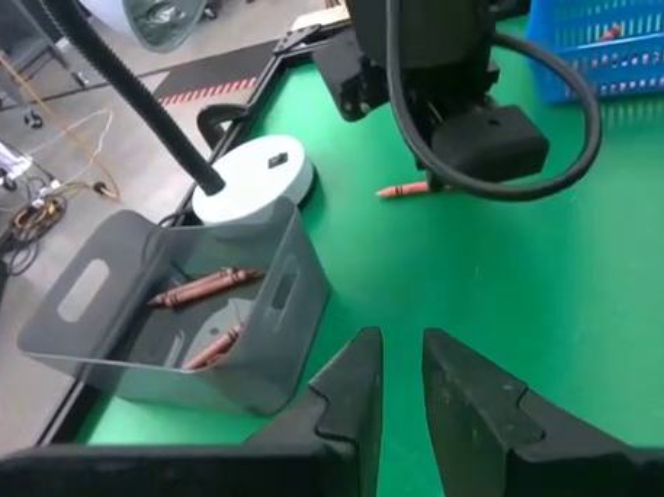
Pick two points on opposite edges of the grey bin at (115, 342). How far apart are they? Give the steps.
Actual size ≈ 20.7 cm
Edge pixels: (56, 283), (321, 312)
Apparent size = √((321 − 56)² + (312 − 283)²) = 267 px
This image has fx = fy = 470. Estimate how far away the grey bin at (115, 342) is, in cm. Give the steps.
Depth = focal length × actual size ÷ apparent size = 470 × 20.7 ÷ 267 = 36.4 cm
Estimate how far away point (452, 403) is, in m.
0.081
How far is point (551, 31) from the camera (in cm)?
44.7
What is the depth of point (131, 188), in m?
2.472
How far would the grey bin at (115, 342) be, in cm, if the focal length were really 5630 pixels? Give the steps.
Depth = focal length × actual size ÷ apparent size = 5630 × 20.7 ÷ 267 = 436.5 cm
